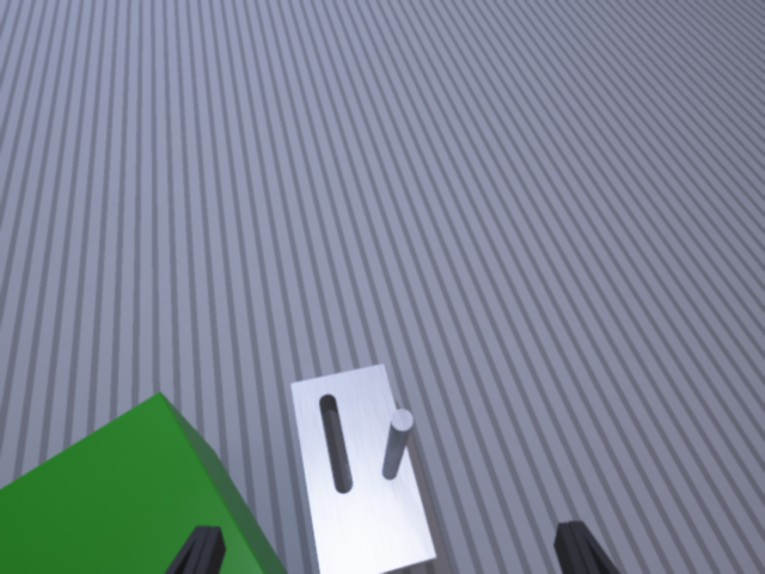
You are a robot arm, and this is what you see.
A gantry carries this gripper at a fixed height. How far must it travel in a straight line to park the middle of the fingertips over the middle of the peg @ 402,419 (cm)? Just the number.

3

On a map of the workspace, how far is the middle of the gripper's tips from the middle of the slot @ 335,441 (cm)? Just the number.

5

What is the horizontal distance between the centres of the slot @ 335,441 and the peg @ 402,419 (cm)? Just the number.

3

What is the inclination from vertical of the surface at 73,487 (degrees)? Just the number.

90

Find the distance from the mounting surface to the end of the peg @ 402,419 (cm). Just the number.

7

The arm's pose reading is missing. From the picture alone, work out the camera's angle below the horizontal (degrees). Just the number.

57

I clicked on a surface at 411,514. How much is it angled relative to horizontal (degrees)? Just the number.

0

